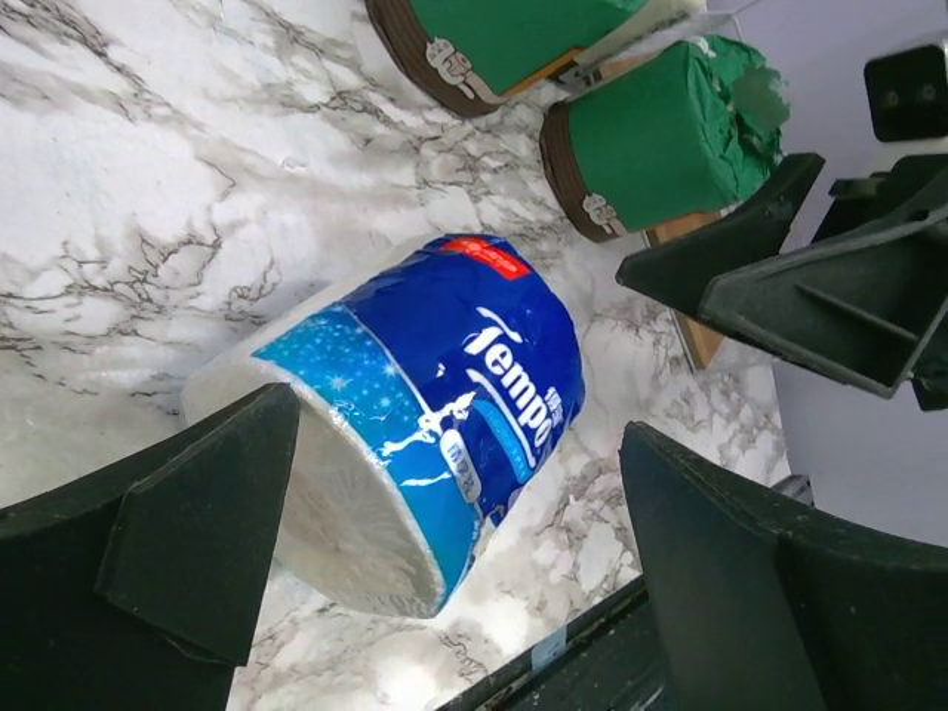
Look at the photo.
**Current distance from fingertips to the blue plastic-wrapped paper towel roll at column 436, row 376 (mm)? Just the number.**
21

